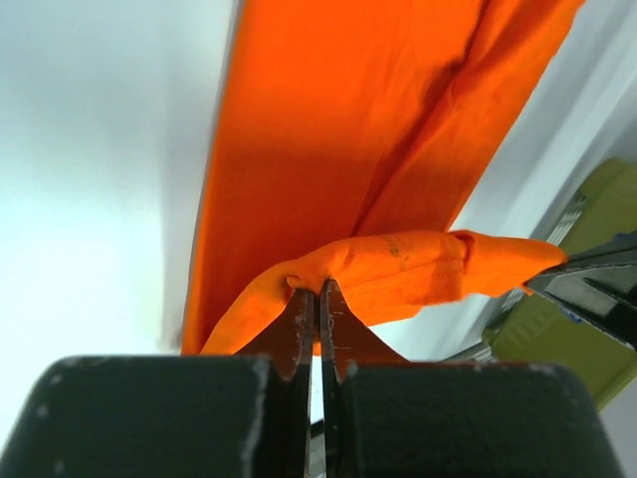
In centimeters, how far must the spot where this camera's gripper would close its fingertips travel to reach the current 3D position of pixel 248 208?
6.4

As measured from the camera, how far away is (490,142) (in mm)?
276

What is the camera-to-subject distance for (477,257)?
8.44 inches

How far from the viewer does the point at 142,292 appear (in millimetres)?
192

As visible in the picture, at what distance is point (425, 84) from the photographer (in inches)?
8.60

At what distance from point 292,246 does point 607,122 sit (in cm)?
39.9

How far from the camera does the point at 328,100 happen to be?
7.30 inches

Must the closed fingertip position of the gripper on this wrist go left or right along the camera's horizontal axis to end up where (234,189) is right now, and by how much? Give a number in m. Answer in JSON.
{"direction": "left", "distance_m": 0.038}

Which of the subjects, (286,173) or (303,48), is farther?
(286,173)

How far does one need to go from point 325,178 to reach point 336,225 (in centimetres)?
3.6

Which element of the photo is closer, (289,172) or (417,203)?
(289,172)

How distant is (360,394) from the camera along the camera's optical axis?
0.032m

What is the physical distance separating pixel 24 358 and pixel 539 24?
12.40 inches

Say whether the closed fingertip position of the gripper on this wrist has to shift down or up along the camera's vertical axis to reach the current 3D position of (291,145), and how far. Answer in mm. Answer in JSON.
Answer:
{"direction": "up", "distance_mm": 61}

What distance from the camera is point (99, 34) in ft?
0.407

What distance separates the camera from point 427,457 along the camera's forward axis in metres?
0.029

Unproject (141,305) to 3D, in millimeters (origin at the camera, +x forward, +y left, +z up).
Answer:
(196, 89, -36)

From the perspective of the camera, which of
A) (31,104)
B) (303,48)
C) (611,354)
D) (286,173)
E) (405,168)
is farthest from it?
(611,354)

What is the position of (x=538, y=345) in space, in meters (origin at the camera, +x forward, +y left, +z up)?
(0.523, -0.302, -0.151)

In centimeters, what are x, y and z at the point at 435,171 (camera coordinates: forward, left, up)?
(25.9, -7.8, 4.2)

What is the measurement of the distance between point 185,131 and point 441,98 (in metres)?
0.152

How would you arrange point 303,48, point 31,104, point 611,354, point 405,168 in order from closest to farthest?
1. point 31,104
2. point 303,48
3. point 405,168
4. point 611,354

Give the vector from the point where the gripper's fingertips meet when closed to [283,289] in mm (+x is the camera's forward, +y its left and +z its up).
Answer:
(2, 12, -3)

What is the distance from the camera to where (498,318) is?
599mm

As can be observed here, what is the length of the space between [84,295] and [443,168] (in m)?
0.221

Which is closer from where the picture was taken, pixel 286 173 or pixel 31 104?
pixel 31 104

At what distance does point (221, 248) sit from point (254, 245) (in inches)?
0.72
